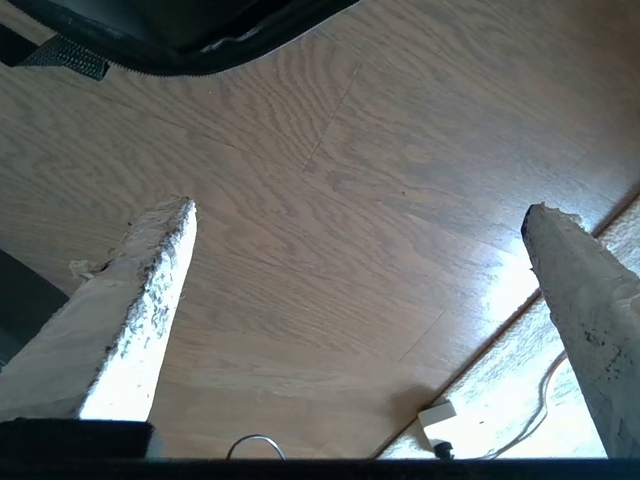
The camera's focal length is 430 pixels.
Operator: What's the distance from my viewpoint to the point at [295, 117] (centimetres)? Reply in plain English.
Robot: In this image, the depth of the point at [295, 117] is roughly 42.2cm.
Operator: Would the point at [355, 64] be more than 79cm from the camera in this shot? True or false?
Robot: false
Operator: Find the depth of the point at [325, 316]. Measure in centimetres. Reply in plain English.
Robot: Measured from the camera, the point at [325, 316] is 60.8cm away.
